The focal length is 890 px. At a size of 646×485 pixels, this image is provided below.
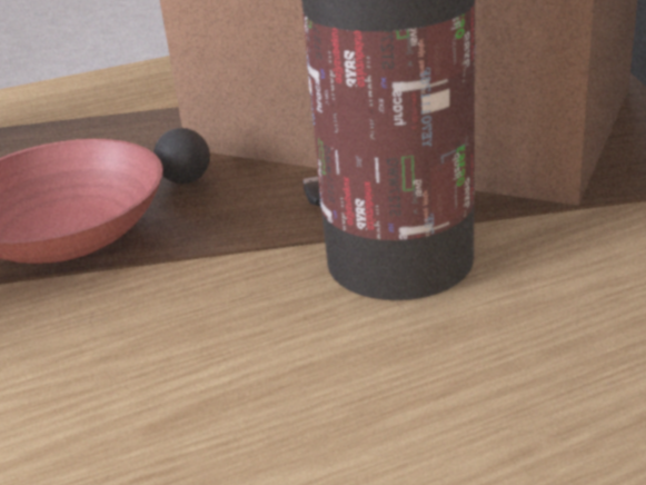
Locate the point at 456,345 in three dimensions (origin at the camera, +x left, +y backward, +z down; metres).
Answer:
(-0.069, -0.461, 0.053)

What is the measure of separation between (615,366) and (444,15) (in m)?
0.19

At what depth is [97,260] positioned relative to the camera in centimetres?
55.8

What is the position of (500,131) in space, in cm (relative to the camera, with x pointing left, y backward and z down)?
(-11.4, -56.4, -7.1)

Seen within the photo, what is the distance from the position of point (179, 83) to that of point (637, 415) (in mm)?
406

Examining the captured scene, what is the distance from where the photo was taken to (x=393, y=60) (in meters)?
0.42

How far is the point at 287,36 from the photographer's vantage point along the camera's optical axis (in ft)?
1.96

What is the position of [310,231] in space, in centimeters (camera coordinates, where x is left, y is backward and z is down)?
(0.8, -56.6, -0.7)

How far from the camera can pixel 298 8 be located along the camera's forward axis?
582 millimetres

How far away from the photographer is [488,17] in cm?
52.8

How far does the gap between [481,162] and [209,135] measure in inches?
8.34

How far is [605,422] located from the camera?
1.328ft

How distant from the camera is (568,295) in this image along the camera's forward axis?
1.606ft

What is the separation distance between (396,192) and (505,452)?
0.465 feet

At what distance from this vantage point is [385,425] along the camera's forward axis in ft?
1.36

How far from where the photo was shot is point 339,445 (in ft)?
1.34
